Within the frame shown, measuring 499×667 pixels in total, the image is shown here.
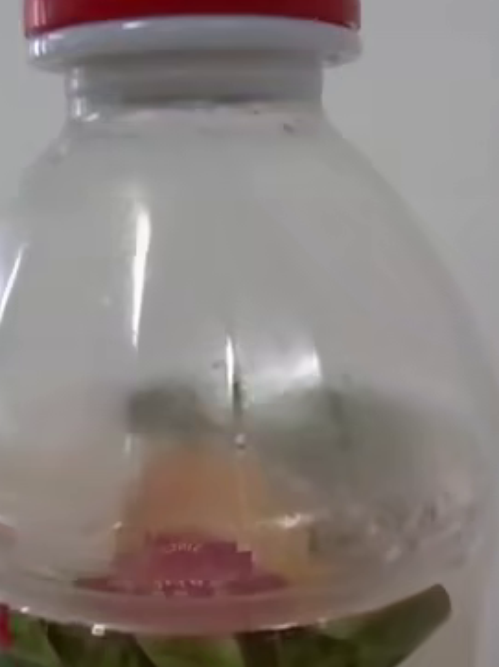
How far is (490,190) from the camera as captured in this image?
28.1 cm

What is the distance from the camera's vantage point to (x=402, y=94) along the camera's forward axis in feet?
0.957

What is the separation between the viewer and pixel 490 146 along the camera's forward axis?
27.8 cm

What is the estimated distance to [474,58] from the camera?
10.91 inches
